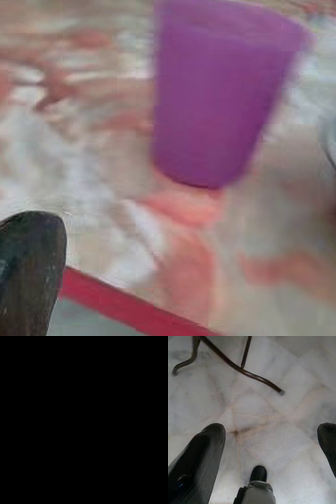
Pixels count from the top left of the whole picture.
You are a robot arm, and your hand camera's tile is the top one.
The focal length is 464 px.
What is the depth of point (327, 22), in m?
0.665
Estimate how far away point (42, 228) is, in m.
0.089
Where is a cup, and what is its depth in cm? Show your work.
Location: (221, 88)
Edge pixels: (155, 90), (279, 95)
Apparent span = sqrt((279 - 155)^2 + (95 - 90)^2) = 124 px
Physical span ≈ 5.9 cm
Depth = focal length * physical span / apparent span = 464 * 5.9 / 124 = 22.1 cm
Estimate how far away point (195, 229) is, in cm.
21.6
